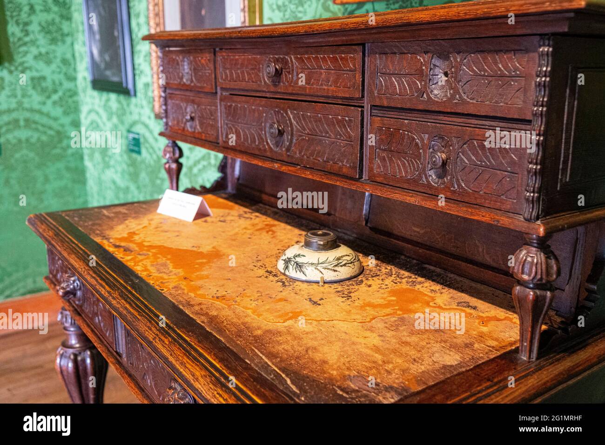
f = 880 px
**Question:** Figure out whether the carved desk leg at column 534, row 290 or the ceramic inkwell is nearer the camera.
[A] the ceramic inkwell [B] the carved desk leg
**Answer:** B

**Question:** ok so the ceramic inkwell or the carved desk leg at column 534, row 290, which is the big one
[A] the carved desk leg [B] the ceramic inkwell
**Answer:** A

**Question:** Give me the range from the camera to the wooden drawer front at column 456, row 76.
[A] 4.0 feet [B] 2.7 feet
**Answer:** A

